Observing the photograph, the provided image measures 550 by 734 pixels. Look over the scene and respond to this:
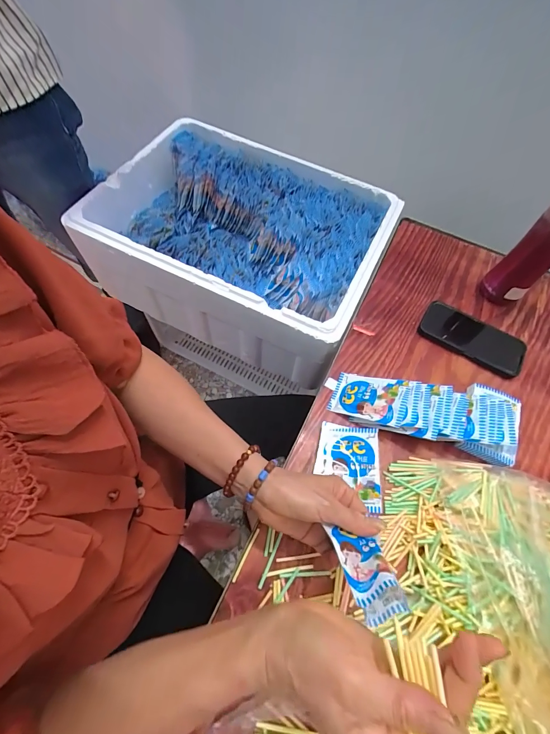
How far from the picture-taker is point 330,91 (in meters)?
0.356

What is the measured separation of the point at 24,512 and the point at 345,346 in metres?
0.452

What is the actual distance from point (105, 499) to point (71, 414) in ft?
0.371

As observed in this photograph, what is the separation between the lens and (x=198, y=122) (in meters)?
0.768

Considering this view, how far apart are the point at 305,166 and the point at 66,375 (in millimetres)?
728

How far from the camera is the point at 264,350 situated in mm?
655

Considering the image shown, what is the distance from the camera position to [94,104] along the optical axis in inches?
36.86

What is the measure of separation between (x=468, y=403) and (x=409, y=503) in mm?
157

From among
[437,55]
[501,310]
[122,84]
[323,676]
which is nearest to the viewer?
[323,676]

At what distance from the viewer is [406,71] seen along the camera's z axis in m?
0.325

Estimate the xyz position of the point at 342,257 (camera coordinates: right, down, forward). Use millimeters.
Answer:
(137, -222, 649)

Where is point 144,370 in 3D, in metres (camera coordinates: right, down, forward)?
(-0.146, 0.003, 0.359)

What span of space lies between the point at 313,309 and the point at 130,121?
0.842 meters

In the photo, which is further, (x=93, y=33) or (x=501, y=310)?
(x=93, y=33)

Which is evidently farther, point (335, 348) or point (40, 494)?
point (335, 348)

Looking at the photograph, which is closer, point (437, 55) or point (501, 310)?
point (437, 55)

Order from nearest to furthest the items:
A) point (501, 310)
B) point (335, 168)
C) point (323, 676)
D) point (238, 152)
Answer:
point (323, 676), point (501, 310), point (335, 168), point (238, 152)

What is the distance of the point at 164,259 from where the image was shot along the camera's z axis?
0.575 meters

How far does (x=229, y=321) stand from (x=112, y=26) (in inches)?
30.08

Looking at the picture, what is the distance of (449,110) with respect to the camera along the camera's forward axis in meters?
0.468

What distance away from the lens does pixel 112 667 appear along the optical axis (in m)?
0.253

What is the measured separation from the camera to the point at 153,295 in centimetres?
67.7

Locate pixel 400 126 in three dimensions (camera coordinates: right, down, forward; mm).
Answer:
(191, -366, 489)
